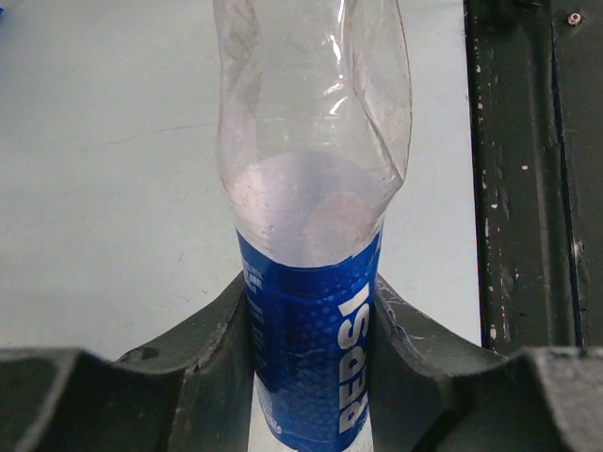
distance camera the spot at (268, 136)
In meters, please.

0.082 metres.

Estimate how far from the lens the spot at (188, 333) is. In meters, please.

I'd say 0.086 metres.

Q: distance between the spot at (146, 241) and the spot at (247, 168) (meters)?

My estimate is 0.304 metres.

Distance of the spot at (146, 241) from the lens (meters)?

0.362 metres, roughly.

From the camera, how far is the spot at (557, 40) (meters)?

Approximately 0.313 metres.

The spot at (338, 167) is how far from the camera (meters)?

The spot at (338, 167) sits about 0.083 metres away.

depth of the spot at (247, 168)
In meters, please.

I'd estimate 0.086 metres.

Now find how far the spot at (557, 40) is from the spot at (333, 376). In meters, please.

~0.343 metres

